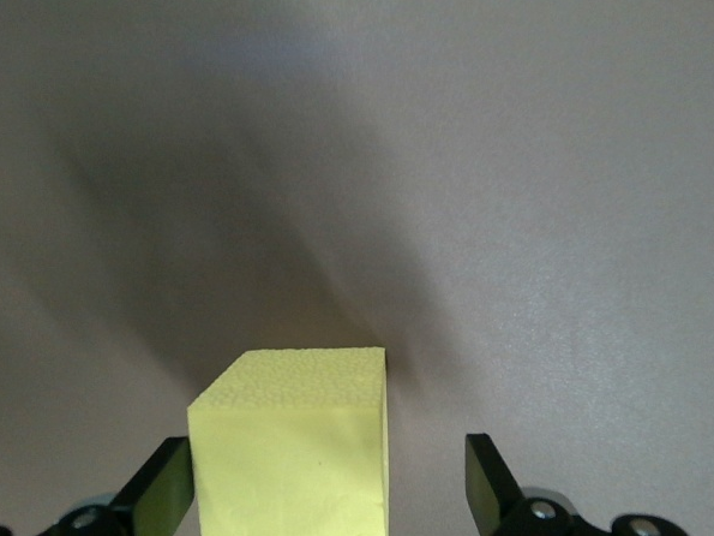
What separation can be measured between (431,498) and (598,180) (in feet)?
0.48

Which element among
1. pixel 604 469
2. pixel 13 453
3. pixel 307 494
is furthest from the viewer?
pixel 13 453

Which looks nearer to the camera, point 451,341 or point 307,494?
point 307,494

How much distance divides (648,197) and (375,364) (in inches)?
4.83

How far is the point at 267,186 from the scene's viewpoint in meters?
0.19

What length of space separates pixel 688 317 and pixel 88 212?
24.8cm

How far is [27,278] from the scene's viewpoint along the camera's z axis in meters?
0.20

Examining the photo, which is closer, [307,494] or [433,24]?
[307,494]

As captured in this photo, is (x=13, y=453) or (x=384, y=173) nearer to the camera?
(x=384, y=173)

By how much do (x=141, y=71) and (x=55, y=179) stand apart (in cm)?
5.8

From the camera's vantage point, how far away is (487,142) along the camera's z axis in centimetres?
17.9

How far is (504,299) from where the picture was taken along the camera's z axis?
18.5 centimetres

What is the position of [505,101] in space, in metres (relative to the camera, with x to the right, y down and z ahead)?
(0.057, -0.063, 0.177)

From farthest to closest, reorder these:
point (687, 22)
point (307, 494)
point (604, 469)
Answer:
1. point (604, 469)
2. point (687, 22)
3. point (307, 494)

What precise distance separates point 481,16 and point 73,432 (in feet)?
0.80

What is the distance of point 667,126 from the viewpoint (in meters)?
0.17

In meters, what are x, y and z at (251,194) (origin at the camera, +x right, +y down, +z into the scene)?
(-0.043, -0.030, 0.189)

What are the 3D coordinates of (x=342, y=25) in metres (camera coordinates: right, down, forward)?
(-0.005, -0.093, 0.178)

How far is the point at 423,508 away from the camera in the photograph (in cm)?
19.8

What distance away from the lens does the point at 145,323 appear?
0.20 meters

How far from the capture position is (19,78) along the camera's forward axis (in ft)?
0.62

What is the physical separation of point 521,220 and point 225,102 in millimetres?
126

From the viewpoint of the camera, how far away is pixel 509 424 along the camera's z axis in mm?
191
